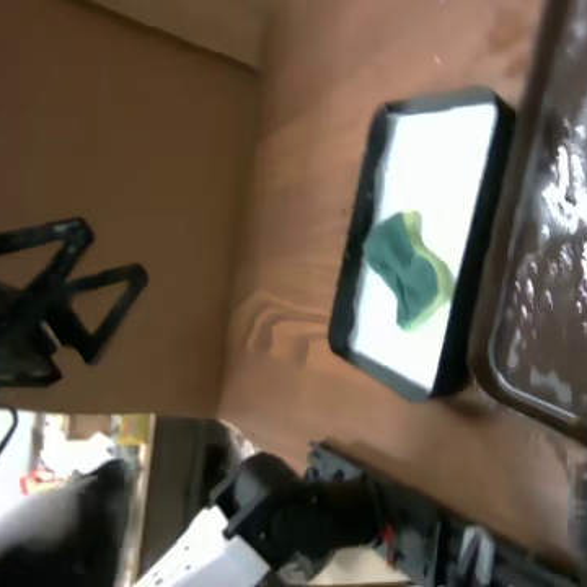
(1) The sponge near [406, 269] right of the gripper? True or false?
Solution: true
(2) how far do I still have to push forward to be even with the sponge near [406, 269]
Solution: 389 millimetres
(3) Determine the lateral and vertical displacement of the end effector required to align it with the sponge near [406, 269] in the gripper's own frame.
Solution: right 47 millimetres, down 117 millimetres
